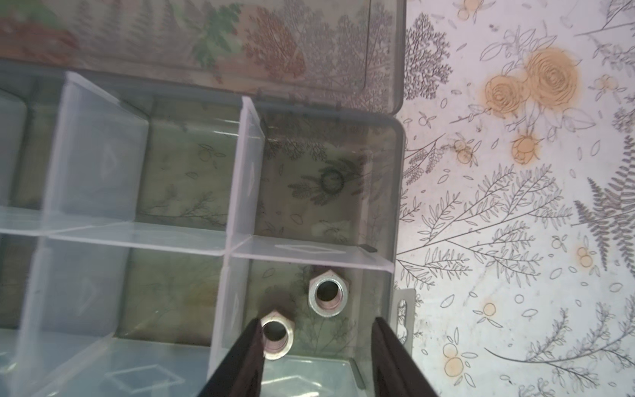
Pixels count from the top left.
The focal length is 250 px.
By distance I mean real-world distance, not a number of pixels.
The distance of the spot at pixel x=493, y=213 from the spot at pixel x=504, y=395 is about 11.2 centimetres.
The distance of the spot at pixel x=517, y=26 from the spot at pixel x=463, y=276 is about 17.6 centimetres.
The spot at pixel x=80, y=79 lies at roughly 10.8 centimetres from the camera.
